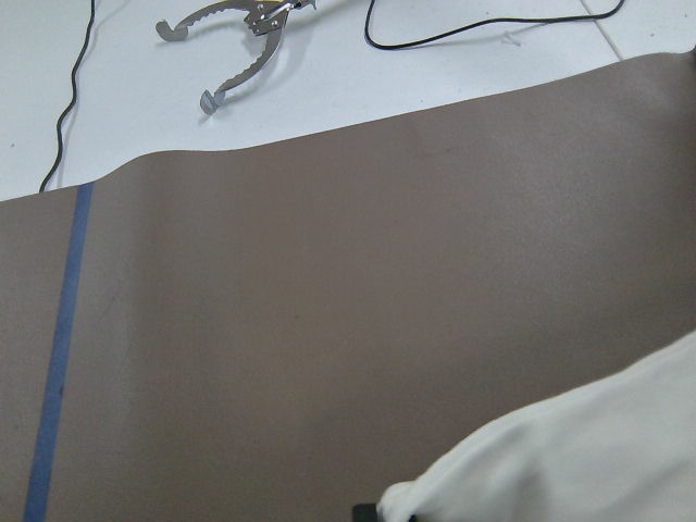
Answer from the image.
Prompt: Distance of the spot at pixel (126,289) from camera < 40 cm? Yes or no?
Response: Yes

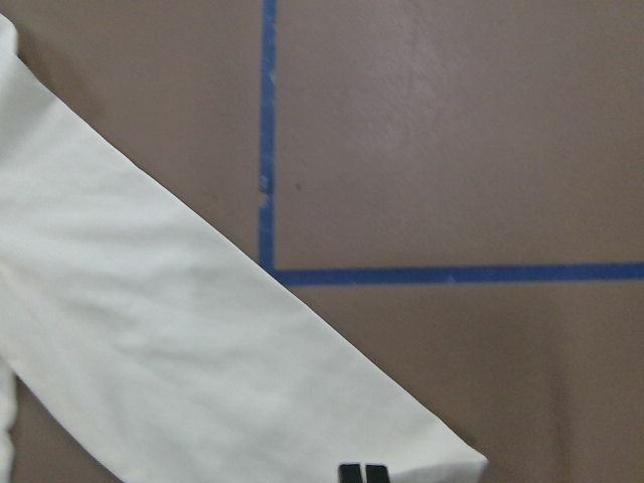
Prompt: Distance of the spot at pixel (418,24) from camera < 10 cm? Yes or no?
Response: No

